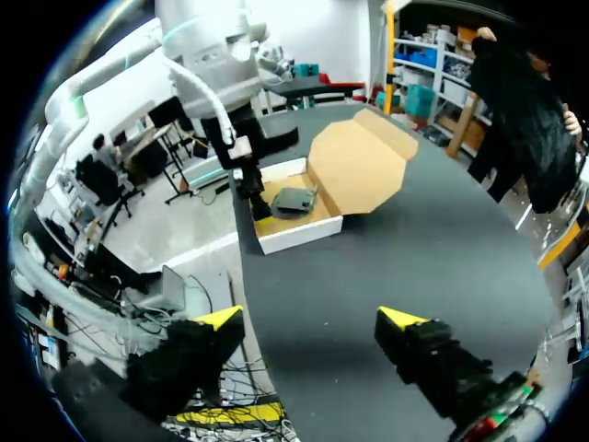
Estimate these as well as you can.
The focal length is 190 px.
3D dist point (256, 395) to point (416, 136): 1331mm.
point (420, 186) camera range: 411mm.
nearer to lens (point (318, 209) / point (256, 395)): Point (318, 209).
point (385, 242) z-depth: 329mm.
